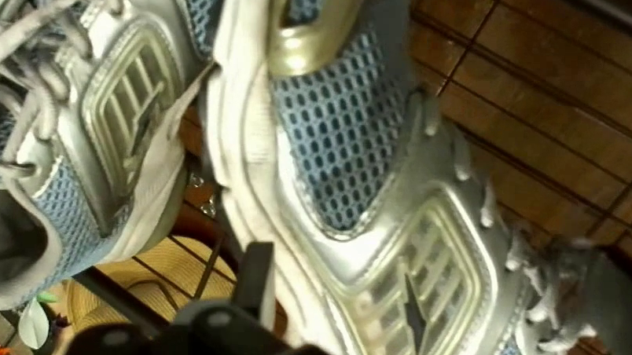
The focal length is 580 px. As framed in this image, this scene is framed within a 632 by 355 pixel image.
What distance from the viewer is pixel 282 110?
0.163 m

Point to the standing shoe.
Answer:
(101, 98)

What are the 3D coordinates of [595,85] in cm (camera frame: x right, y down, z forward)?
(19.9, -6.6, 41.4)

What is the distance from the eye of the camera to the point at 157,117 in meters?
0.241

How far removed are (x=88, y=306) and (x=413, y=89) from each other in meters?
0.781

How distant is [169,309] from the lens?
718mm

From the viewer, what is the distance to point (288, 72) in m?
0.160

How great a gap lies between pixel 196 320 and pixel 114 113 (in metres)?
0.133

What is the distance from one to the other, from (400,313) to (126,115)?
0.422ft

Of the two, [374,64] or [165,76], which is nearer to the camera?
[374,64]

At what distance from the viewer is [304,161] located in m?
0.168

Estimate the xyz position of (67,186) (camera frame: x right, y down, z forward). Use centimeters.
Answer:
(-9.6, 0.4, 22.3)

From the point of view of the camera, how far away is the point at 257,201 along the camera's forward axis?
0.178m

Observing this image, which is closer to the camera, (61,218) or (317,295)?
(317,295)

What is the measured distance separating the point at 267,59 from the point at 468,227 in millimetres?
81

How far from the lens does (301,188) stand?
0.172 metres

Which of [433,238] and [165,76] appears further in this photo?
[165,76]

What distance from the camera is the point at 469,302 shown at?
186mm
